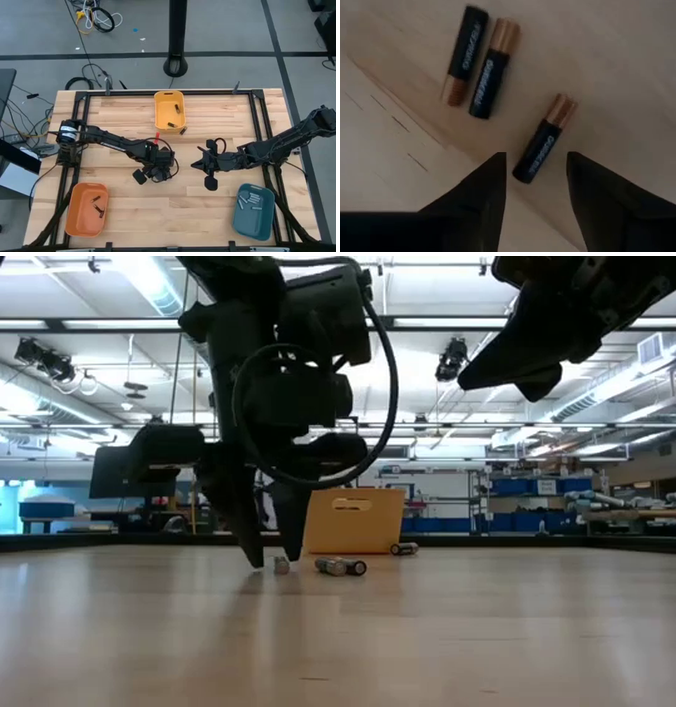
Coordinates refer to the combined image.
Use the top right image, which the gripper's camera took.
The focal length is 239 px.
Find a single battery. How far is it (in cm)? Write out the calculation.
Pixel: (542, 137)
Opposite edges: (519, 180), (569, 97)
Size in pixels = √((569 - 519)² + (180 - 97)²) = 97 px
Actual size ≈ 4.2 cm
Depth = focal length · actual size / size in pixels = 239 · 4.2 / 97 = 10.3 cm
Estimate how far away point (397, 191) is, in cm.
12.6
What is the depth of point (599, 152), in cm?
10.5
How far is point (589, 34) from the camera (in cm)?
9.7
